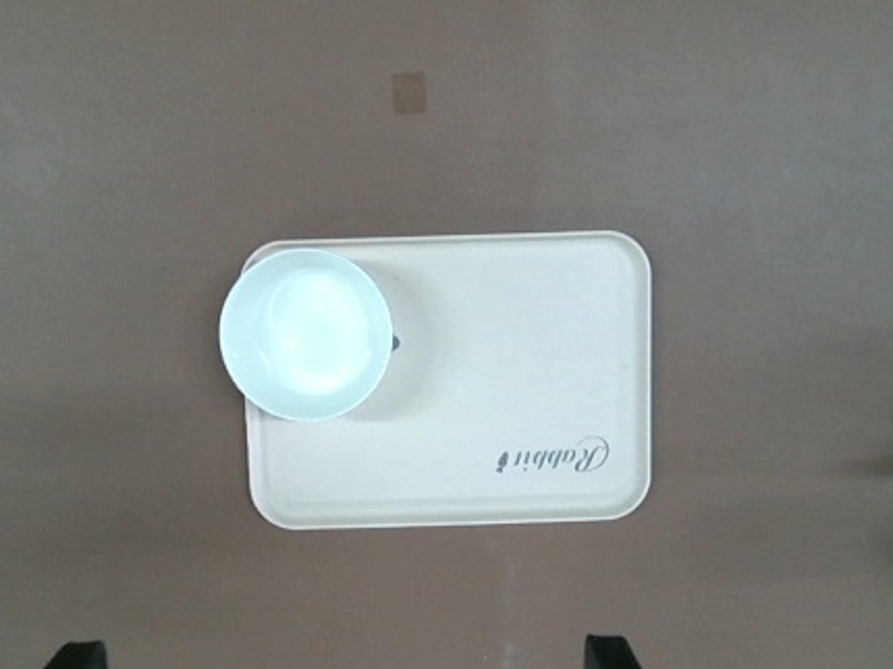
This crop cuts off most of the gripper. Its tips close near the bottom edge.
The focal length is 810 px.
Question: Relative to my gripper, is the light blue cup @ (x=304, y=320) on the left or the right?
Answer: left

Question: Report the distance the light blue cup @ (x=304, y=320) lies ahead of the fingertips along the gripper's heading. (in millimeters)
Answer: 433

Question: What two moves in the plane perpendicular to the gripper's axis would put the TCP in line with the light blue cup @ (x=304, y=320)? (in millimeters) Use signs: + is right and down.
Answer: [-61, -46]

